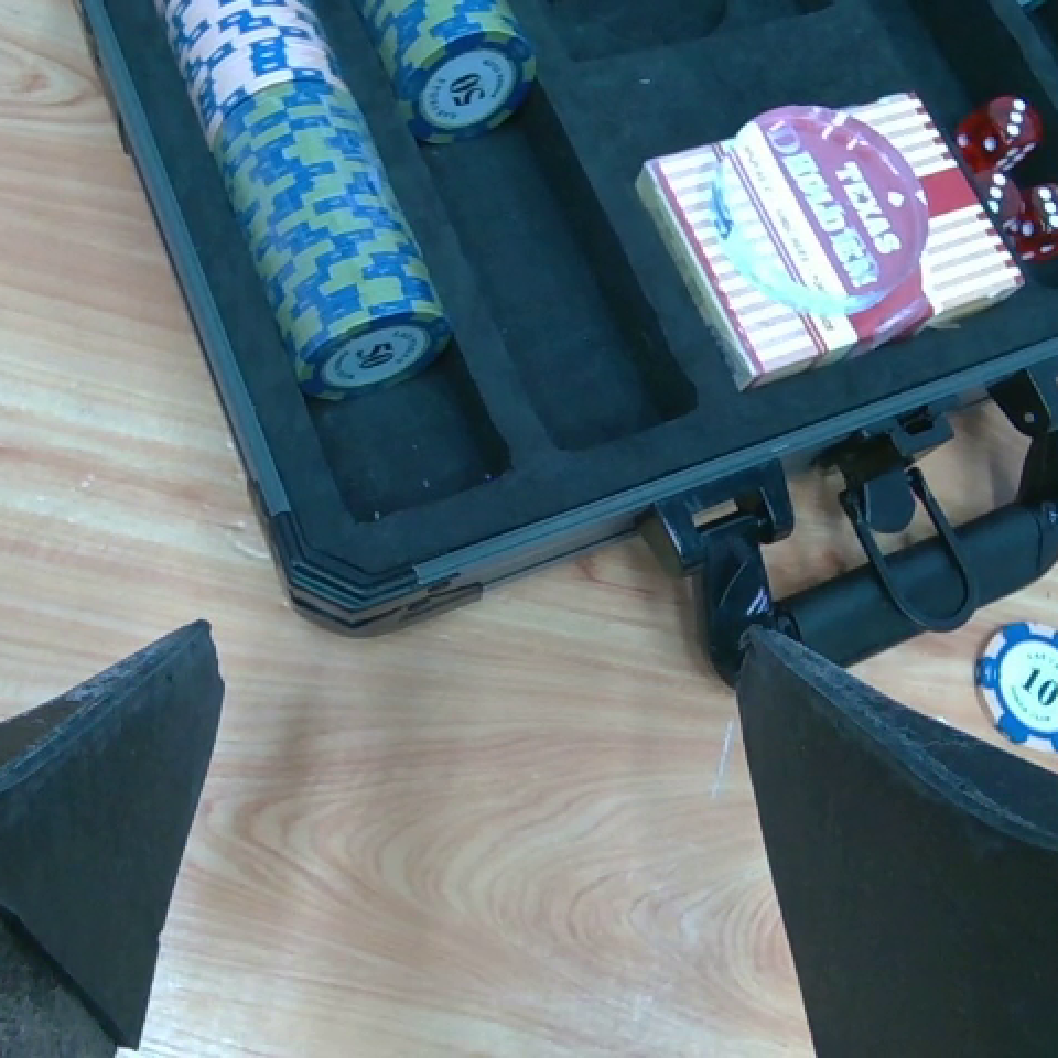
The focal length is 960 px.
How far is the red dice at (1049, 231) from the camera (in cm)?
28.5
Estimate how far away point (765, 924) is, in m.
0.256
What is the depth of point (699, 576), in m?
0.247
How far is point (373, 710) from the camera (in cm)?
25.5
